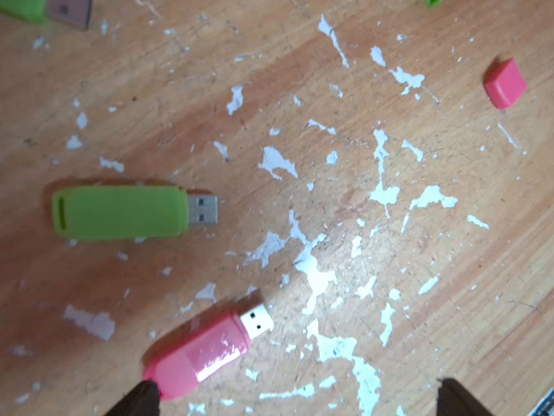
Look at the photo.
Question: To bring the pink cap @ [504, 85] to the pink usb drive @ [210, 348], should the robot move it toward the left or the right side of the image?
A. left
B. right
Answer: A

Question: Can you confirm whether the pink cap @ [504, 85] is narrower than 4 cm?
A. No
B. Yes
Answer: B

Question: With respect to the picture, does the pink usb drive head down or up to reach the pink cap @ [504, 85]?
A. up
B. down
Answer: A

